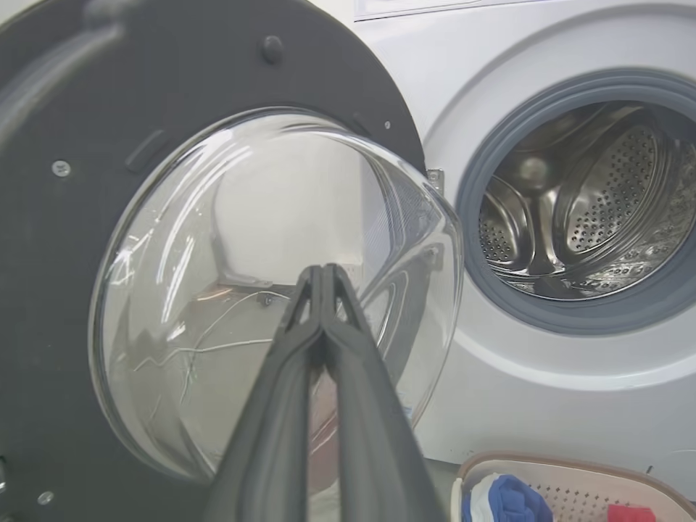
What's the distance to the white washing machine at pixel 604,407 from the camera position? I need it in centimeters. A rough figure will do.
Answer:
Close to 52 centimeters.
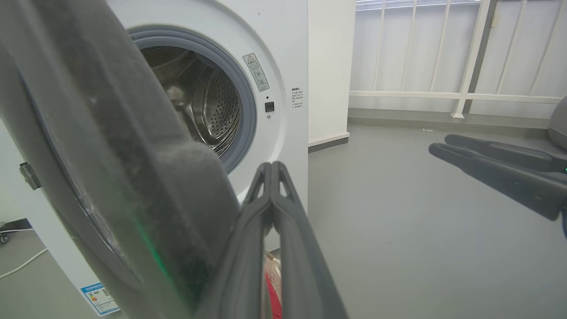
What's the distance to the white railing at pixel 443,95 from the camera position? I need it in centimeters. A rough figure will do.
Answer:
Close to 162 centimeters.
